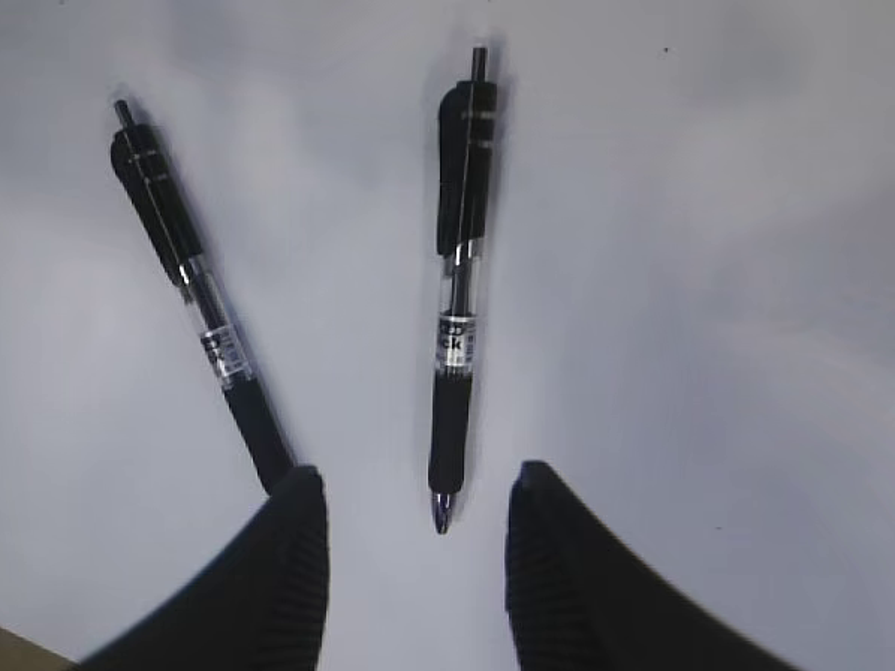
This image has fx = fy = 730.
The pen at [467, 108] is at a depth of 20.4 cm.
The pen at [467, 108] lies to the gripper's right.
